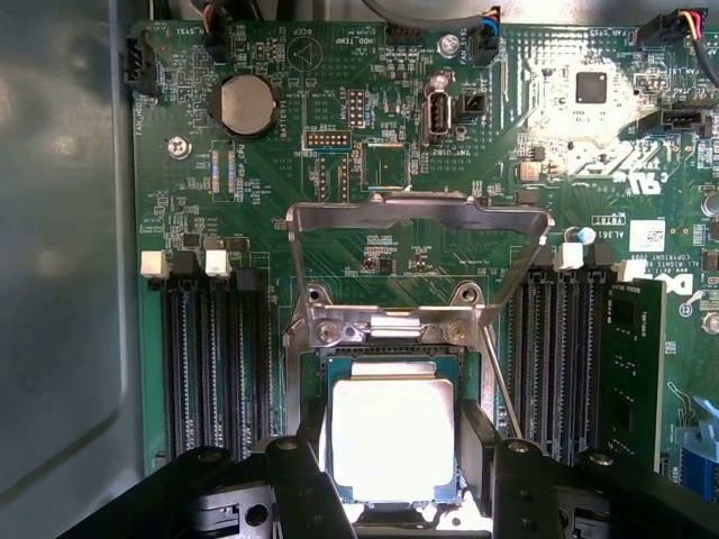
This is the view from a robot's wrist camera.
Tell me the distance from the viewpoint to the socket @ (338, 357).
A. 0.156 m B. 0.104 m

A

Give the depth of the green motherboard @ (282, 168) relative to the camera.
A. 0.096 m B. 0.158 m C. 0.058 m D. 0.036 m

B

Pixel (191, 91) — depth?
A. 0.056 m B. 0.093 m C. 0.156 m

C

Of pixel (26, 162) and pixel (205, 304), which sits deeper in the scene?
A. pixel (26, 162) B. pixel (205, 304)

B

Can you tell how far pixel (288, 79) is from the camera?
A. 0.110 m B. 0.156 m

B

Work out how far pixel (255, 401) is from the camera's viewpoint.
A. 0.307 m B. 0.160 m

B

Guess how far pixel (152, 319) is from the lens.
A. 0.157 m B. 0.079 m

A

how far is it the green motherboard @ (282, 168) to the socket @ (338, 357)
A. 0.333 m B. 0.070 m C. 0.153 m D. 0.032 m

B

